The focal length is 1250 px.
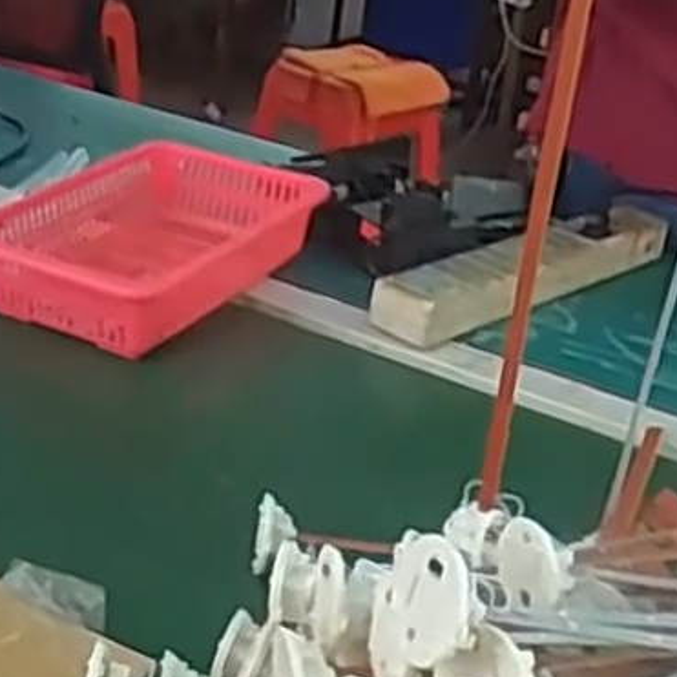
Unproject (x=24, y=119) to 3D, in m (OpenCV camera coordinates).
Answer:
(-0.331, -0.231, 1.299)

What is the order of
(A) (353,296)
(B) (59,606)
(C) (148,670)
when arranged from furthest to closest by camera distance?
(A) (353,296) > (B) (59,606) > (C) (148,670)

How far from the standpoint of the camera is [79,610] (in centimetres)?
55.6

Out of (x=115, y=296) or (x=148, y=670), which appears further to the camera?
(x=115, y=296)

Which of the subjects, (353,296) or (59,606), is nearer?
(59,606)

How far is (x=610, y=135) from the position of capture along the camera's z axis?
1.275 metres

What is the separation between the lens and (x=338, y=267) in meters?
0.957

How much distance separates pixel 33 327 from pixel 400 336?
0.256 meters

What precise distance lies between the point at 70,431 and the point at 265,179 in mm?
300

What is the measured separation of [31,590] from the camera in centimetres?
57.2

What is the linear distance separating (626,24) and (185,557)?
832 millimetres

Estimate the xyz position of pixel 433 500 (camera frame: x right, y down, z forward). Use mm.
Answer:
(52, 91, 707)

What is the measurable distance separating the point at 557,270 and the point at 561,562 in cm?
52.4

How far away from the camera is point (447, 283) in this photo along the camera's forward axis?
2.928ft

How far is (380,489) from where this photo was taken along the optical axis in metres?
0.714

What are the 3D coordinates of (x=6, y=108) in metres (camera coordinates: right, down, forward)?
(-0.350, -0.243, 1.298)

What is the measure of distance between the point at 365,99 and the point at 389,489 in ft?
7.319

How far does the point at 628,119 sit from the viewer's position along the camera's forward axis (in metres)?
1.271

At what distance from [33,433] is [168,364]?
134mm

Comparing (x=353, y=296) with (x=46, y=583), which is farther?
(x=353, y=296)

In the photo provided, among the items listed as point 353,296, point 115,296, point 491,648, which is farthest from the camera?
point 353,296

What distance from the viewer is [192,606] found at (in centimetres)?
57.8

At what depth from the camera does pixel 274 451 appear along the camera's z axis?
75.3 centimetres
